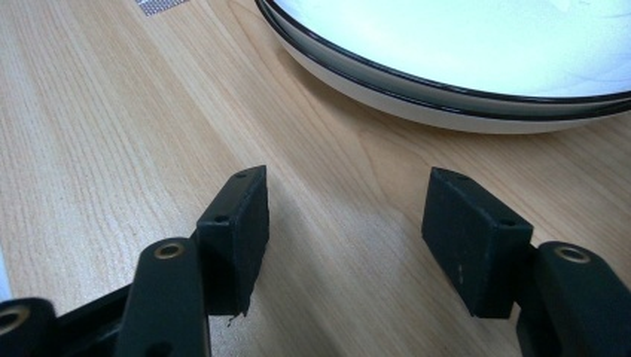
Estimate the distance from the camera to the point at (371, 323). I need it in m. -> 0.093 m.
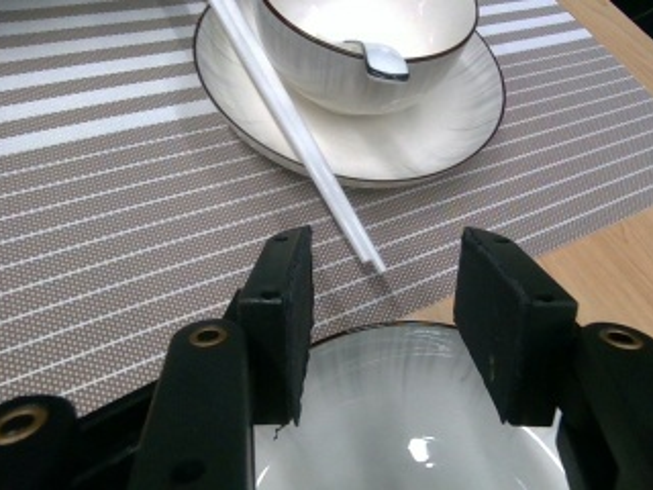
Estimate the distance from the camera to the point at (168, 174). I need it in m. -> 0.232 m.
